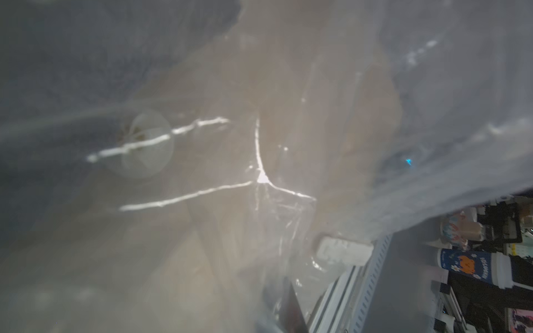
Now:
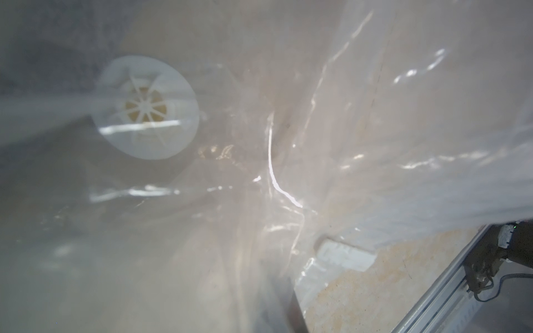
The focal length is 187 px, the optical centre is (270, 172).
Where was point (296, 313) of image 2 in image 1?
on the gripper
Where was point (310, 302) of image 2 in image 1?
[252, 252]
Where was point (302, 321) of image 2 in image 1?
on the gripper
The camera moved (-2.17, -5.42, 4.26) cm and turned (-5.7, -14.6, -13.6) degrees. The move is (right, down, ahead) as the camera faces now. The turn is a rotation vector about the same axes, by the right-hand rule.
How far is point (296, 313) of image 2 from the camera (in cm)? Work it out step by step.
Same point in image 1: it moves with the camera, so can't triangulate
Depth by eye: about 6.7 cm
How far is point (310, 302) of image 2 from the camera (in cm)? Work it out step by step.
Same point in image 1: (252, 252)
Lens distortion: small, but non-square pixels can throw off triangulation
Depth by eye: about 18.3 cm
